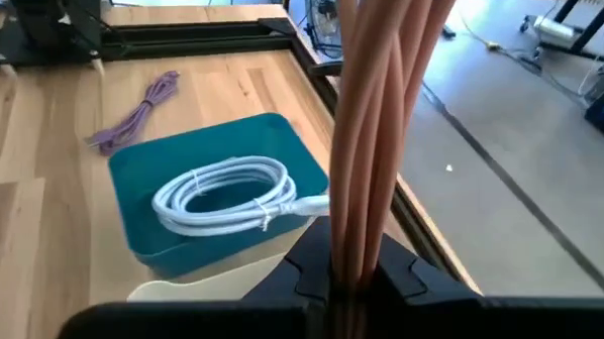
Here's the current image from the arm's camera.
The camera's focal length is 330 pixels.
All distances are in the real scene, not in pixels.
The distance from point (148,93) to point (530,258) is one thousand five hundred sixty-six millimetres.
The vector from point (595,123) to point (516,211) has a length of one thousand one hundred twenty-five millimetres.
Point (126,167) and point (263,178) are one hundred thirty millimetres apart.
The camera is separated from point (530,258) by one thousand three hundred fifty-two millimetres.
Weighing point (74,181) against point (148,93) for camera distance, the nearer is point (74,181).
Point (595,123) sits two thousand twenty-eight millimetres from the camera.
